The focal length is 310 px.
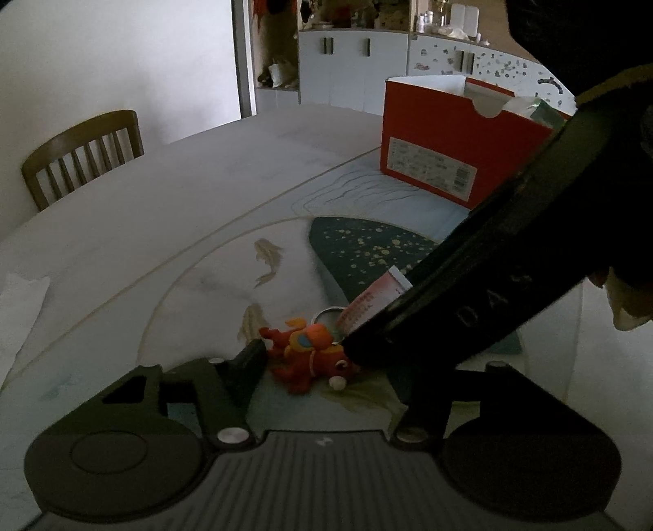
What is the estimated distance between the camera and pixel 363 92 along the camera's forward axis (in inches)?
77.54

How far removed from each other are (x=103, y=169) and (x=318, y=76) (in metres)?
1.912

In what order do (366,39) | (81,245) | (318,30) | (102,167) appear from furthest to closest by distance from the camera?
(318,30)
(366,39)
(102,167)
(81,245)

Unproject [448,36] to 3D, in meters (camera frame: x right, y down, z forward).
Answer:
(0.777, -1.467, 1.360)

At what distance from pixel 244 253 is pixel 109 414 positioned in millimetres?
181

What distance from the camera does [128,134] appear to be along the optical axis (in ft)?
2.594

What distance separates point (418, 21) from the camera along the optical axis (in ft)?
4.605

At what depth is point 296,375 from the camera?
0.149 metres

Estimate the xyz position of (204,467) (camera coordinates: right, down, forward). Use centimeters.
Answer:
(-2.3, 3.8, 4.9)

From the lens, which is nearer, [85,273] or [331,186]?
[85,273]

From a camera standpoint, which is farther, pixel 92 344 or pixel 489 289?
pixel 92 344

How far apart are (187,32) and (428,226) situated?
46.64 inches

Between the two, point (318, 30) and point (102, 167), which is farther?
point (318, 30)

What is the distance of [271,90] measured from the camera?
2.506 meters

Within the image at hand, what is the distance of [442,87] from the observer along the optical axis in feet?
1.172

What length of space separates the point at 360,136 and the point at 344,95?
2029mm

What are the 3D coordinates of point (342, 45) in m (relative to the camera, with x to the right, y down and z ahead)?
(0.143, -1.685, 1.814)

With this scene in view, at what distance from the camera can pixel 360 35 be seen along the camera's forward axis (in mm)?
1680

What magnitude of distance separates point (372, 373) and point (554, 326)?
143mm

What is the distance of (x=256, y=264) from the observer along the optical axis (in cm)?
22.1

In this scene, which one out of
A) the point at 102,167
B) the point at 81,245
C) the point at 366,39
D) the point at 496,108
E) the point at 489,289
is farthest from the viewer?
the point at 366,39

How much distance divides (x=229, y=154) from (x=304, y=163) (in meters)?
0.113

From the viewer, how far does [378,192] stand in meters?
0.299
